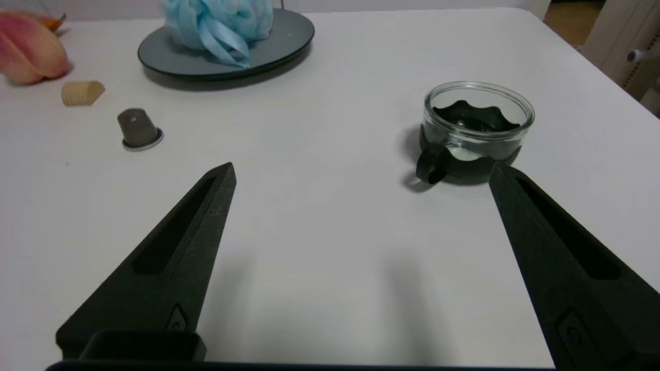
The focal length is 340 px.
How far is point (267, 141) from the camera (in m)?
0.31
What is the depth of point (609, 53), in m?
1.16
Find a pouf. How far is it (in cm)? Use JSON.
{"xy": [219, 20], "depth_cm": 39.2}
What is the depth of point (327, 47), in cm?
47.7
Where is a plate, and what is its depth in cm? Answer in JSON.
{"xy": [289, 35], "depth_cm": 48.0}
